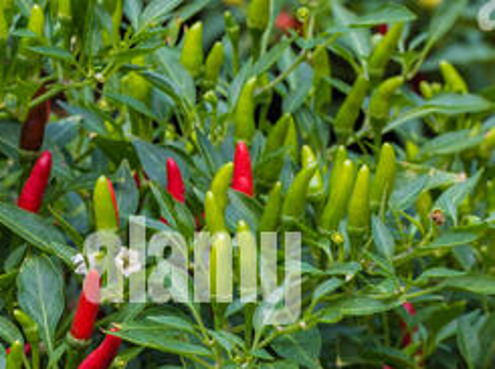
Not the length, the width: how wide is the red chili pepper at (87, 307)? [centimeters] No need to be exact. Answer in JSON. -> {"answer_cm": 1}
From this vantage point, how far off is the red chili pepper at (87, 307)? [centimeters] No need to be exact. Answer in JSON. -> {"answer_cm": 76}
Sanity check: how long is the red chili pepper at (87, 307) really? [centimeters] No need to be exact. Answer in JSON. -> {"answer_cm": 3}
